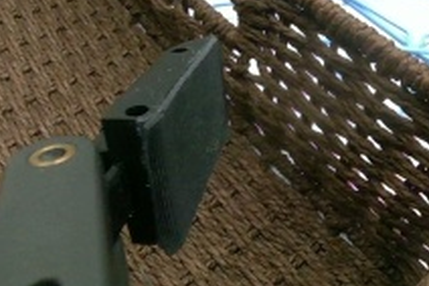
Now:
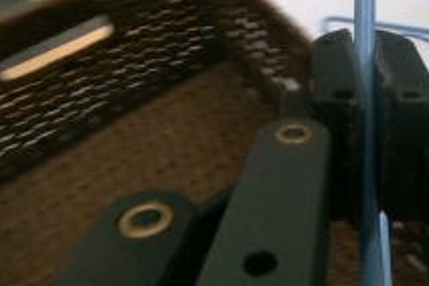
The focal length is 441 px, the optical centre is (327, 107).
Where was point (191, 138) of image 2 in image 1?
[16, 32]
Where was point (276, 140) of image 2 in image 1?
on the gripper
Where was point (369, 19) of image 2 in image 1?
moved
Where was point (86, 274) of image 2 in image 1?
on the gripper
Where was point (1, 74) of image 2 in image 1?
out of view
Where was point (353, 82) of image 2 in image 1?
on the gripper
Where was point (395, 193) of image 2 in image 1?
on the gripper
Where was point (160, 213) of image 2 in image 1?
on the gripper
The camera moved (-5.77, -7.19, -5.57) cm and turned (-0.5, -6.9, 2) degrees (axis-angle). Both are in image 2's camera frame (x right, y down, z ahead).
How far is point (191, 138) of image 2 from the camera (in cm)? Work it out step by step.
In image 1: (16, 32)
Lens distortion: small
Without the rotation = (16, 32) rotated by (0.5, 6.9, -2) degrees = (87, 43)
Shift in x = 87 - 191 = -104 px
Pixels from centre = 87 - 327 = -240 px
Depth = (focal length × move right - pixels from centre × move ahead) / shift = (441 × (-5.77) - (-240) × (-5.57)) / (-104) = (-2544.57 - 1336.8) / (-104) = -3881.37 / (-104) = 37.3 cm
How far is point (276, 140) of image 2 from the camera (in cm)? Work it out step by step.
In image 1: it moves with the camera, so can't triangulate
Depth by eye ≈ 7.8 cm
